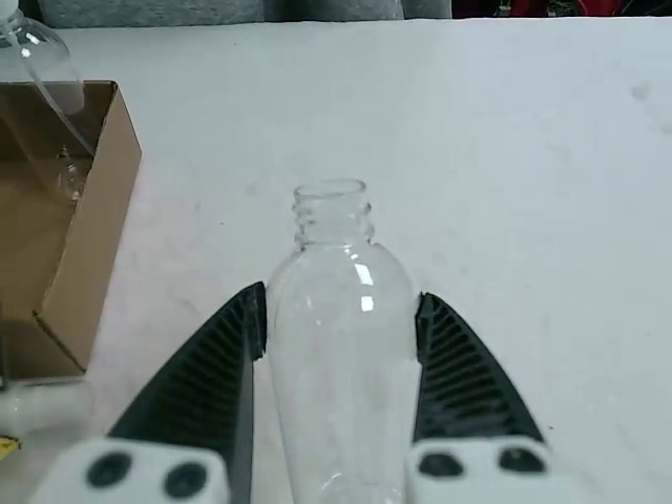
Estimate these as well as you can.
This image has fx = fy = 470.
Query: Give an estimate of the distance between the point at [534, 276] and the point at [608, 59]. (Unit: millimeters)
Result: ~316 mm
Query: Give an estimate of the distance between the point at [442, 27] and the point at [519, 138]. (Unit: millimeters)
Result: ~192 mm
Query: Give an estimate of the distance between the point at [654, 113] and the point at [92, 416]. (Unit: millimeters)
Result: ~470 mm
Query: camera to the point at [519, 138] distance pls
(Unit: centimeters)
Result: I'd say 37.6 cm.
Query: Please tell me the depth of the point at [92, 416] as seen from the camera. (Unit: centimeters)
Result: It's roughly 21.3 cm from the lens.
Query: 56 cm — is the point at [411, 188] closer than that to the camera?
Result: yes
